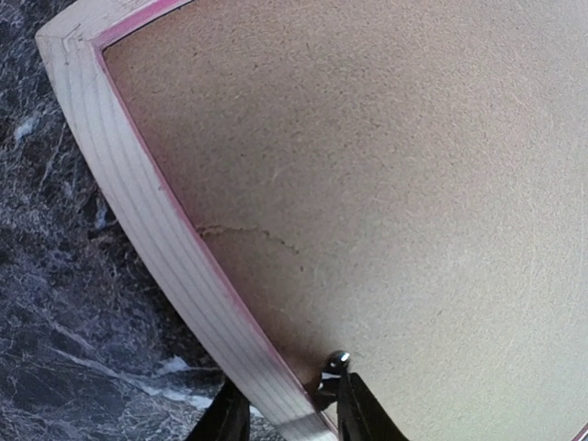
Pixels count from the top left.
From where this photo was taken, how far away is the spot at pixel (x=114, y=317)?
approximately 89 mm

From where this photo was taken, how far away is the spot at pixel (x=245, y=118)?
approximately 80 mm

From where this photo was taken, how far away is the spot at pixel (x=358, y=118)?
approximately 84 mm

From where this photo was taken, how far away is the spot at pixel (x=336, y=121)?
approximately 83 mm

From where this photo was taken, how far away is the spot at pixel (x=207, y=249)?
approximately 83 mm

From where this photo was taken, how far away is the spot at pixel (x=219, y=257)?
approximately 85 mm

